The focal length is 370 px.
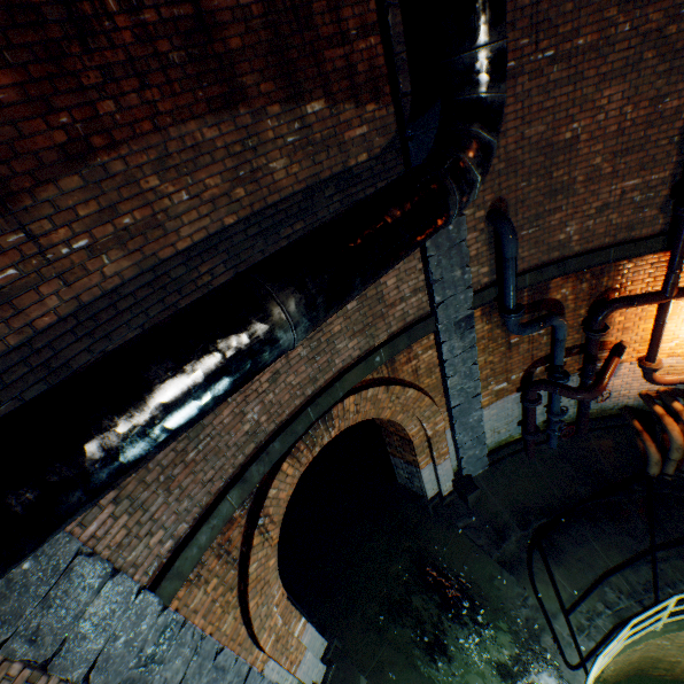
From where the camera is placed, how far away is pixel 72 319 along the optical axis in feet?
9.20

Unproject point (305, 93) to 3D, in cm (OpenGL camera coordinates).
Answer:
(-36, 250, -364)

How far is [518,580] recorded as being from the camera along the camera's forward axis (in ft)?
22.6

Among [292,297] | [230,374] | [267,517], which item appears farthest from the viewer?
[267,517]

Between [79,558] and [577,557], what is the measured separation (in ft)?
26.0

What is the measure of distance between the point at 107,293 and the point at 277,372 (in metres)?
2.02

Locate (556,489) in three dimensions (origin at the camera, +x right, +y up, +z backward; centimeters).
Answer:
(454, -312, -780)

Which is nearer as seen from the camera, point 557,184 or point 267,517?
point 267,517

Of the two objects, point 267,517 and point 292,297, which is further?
point 267,517

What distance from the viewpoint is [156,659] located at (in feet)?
11.2

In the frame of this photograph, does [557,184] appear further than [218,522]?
Yes

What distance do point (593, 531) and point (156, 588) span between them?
7.66 meters

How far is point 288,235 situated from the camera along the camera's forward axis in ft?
13.3

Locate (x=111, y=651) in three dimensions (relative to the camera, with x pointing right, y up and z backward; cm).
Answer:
(-187, -251, -305)

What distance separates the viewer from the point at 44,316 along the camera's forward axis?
265cm

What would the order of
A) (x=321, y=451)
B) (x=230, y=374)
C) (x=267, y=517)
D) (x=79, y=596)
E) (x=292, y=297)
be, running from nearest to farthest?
(x=230, y=374)
(x=292, y=297)
(x=79, y=596)
(x=267, y=517)
(x=321, y=451)

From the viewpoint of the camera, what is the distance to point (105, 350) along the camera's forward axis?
302cm

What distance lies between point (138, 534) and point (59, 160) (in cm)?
316

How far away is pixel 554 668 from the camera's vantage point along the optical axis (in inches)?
233

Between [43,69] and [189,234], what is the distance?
138 cm

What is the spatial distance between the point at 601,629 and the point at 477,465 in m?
3.10

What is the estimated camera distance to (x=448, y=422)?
23.8 feet

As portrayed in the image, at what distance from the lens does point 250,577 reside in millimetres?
4531
